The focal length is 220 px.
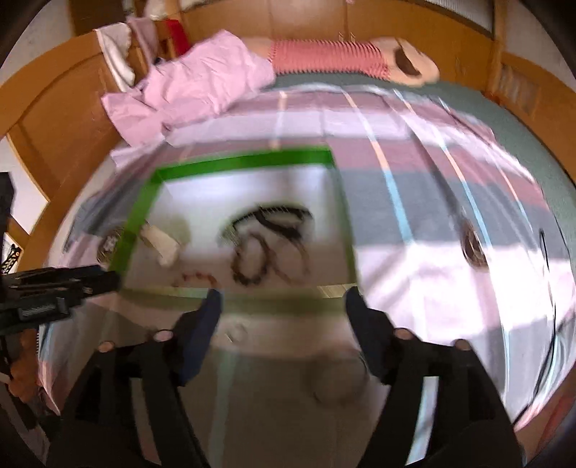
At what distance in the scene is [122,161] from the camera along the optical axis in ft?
1.524

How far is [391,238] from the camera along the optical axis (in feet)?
0.895

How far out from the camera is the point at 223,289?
256 mm

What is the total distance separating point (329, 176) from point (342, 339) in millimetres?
214

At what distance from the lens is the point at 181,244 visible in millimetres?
301

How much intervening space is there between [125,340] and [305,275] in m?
0.260

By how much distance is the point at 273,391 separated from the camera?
183mm

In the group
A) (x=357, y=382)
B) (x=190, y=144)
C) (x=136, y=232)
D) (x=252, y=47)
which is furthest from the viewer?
(x=252, y=47)

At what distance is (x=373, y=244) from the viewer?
27.0 centimetres

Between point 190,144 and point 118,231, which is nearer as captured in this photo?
point 118,231

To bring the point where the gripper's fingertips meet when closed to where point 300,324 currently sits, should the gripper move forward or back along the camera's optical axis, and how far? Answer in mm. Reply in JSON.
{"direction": "forward", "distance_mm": 95}

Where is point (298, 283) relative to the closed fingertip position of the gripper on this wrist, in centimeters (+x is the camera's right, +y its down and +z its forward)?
(1.5, 2.0, 12.1)

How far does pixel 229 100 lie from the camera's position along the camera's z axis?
559 millimetres

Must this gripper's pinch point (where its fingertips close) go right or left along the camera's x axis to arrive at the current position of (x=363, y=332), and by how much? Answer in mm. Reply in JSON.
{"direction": "right", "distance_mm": 33}

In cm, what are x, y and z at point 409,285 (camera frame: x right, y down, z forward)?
(14.9, 6.1, 23.1)

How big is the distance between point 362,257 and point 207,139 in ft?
1.459

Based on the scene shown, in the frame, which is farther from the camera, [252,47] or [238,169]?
[252,47]

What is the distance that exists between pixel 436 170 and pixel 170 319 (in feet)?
1.554

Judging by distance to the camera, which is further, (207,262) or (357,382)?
(207,262)

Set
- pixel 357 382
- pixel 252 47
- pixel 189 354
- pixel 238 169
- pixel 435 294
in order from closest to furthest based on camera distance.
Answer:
pixel 189 354, pixel 357 382, pixel 435 294, pixel 238 169, pixel 252 47

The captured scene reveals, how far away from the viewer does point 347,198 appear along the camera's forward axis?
1.057 feet

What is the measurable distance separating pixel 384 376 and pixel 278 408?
0.552 ft

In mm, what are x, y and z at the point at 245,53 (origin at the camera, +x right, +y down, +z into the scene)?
(-130, -609, 551)

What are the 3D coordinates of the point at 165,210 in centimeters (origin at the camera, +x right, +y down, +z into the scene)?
(-20.2, -4.1, 33.6)

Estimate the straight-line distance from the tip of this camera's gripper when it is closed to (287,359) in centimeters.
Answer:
11.7

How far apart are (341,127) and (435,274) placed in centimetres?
37.1

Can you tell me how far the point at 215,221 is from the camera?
319 millimetres
